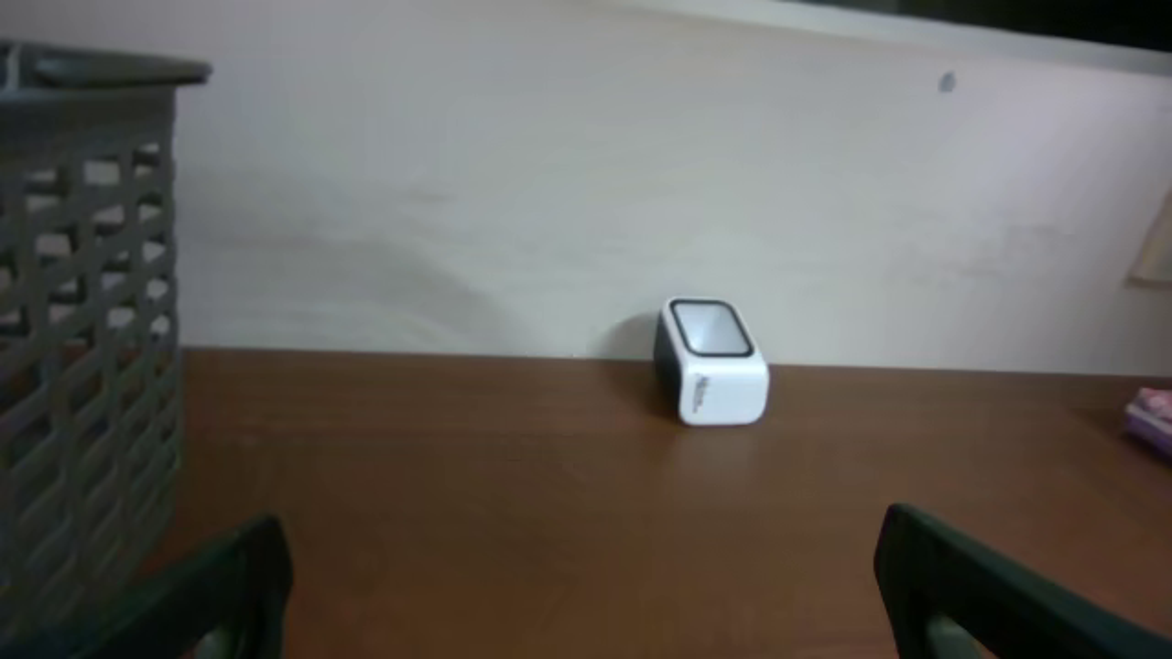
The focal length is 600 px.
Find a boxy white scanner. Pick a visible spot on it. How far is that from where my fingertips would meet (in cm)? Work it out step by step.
Where the fingertips would meet: pixel (582, 541), depth: about 9.5 cm
Boxy white scanner: pixel (709, 363), depth: about 55.5 cm
Ahead = object depth - fingertip depth = 55.5 - 9.5 = 46.0 cm
Right of the fingertips: about 11.4 cm
Down from the fingertips: about -0.4 cm
Distance = sqrt(ahead^2 + right^2 + down^2) = sqrt(46.0^2 + 11.4^2 + (-0.4)^2) = 47.4 cm
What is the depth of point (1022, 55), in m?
0.62
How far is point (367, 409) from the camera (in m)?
0.53
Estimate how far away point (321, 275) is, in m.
0.60
